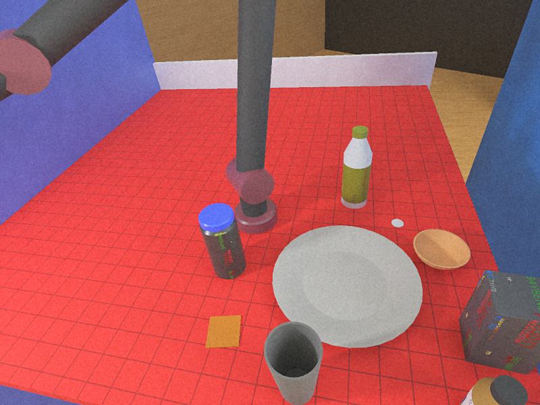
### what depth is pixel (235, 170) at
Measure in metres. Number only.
0.628

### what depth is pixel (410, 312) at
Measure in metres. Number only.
0.500

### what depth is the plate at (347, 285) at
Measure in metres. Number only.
0.566

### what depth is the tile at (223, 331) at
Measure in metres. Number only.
0.525

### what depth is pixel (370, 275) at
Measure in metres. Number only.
0.577

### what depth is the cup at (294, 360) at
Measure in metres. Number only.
0.455

